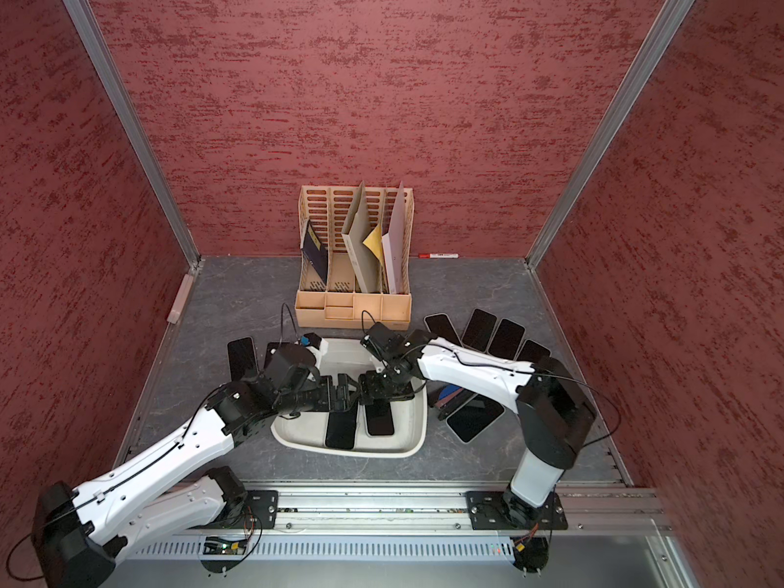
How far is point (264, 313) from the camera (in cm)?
108.8
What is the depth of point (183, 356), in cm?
100.2
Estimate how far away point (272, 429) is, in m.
0.788
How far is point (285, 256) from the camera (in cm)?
125.3
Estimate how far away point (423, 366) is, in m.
0.611
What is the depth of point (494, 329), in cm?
104.3
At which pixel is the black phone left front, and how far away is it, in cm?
(242, 351), 99.7 cm
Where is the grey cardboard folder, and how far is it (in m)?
(369, 265), 1.029 m
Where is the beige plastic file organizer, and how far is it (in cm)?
(356, 244), 91.6 cm
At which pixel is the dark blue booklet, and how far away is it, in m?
(314, 249), 1.138 m
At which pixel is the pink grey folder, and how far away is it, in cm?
(393, 267), 95.9 cm
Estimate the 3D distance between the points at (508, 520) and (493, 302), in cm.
60.3
